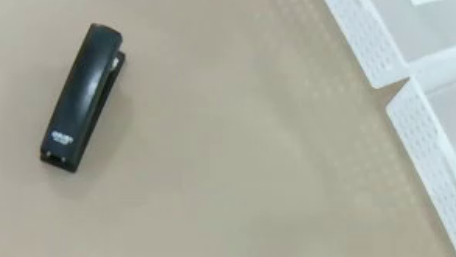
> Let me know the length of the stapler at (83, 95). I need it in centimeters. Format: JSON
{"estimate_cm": 12.0}
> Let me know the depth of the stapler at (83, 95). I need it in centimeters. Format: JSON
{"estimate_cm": 43.1}
